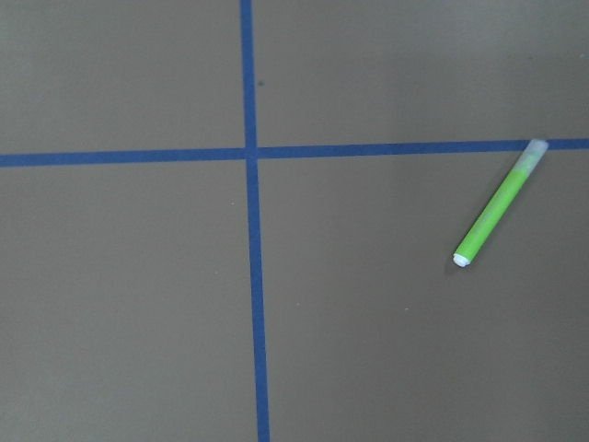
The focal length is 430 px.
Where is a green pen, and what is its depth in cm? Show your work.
Location: (488, 220)
Edges: (457, 265), (541, 140)
Apparent size = sqrt((541 - 457)^2 + (265 - 140)^2) = 151 px
True size: about 13.8 cm
Depth = focal length * true size / apparent size = 430 * 13.8 / 151 = 39.3 cm
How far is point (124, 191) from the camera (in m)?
0.358
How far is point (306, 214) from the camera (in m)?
0.373
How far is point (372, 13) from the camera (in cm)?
38.1
